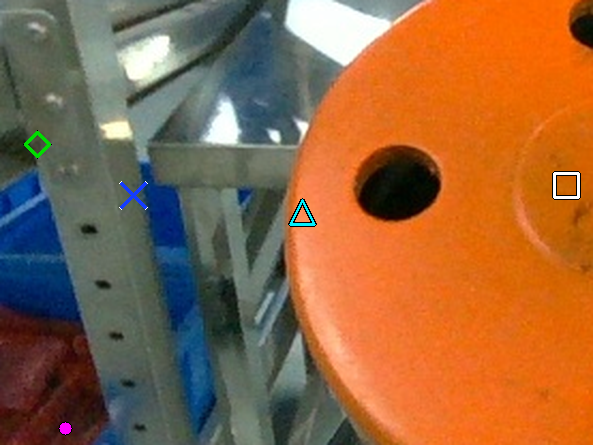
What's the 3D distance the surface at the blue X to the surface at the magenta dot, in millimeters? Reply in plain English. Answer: That's roughly 459 mm.
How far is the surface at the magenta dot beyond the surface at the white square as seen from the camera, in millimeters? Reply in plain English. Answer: Close to 947 mm.
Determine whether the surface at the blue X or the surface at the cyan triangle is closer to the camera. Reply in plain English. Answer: The surface at the cyan triangle is the nearer one.
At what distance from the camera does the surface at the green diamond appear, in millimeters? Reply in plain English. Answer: It's 584 mm away.
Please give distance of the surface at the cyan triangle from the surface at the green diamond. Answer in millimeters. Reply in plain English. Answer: 545 mm
